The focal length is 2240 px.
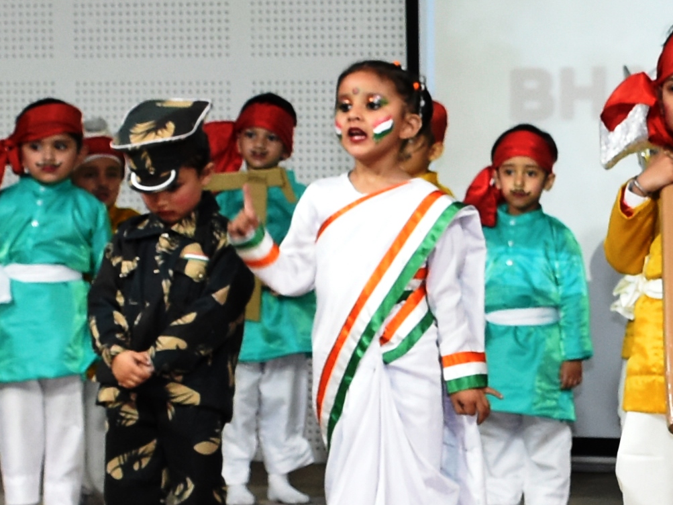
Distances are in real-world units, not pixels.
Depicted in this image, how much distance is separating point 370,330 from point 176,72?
4386 mm

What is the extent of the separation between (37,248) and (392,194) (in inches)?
101

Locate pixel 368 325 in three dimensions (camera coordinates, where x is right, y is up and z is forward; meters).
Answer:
(0.07, -0.16, 4.97)

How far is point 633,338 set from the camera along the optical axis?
4706 mm

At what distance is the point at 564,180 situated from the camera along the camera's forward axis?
28.3 ft

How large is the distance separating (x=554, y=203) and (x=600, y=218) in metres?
0.19

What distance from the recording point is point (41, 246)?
7310 millimetres

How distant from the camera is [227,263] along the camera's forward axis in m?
5.34

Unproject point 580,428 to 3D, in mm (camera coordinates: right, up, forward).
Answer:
(947, -685, 8668)

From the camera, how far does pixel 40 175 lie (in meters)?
7.26

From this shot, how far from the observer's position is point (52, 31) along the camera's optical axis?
30.8ft

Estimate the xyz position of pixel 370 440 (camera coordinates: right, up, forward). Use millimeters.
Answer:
(79, -414, 4985)

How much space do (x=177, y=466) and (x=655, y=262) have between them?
1324 millimetres

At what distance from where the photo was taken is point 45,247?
24.0 ft

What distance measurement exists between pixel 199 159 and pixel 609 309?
3575mm

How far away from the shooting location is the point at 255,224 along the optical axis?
5.10m

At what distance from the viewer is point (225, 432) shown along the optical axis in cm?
718
